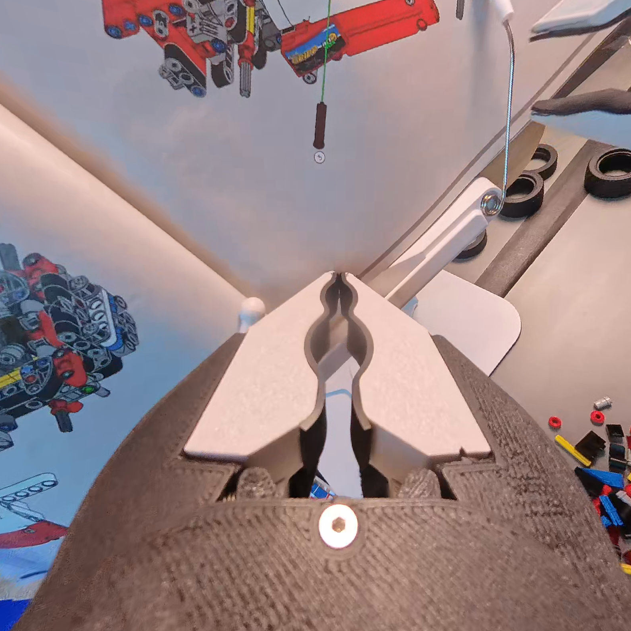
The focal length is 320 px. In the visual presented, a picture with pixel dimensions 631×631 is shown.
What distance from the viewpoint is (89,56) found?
0.326ft

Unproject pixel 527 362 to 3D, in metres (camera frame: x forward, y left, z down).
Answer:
(0.250, -0.176, 0.038)

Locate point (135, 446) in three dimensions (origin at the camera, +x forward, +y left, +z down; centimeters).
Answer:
(7.0, 3.6, 2.6)

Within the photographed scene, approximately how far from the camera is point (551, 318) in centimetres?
25.3

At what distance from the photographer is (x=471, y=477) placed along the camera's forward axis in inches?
2.33

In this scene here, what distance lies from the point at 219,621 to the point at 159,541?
0.57 inches

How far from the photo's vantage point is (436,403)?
7.3cm

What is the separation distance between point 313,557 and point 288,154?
12.4cm

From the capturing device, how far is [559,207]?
0.939ft

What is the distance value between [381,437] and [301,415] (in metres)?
0.018

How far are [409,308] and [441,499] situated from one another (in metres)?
0.274

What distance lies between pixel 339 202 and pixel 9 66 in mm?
105

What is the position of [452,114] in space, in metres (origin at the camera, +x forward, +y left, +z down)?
(0.136, -0.063, -0.091)

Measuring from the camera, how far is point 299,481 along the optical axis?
0.303 meters

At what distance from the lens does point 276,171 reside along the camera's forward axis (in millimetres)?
125

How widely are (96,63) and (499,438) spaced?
149 mm

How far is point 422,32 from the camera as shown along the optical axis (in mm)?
123

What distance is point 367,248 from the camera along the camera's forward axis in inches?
5.76
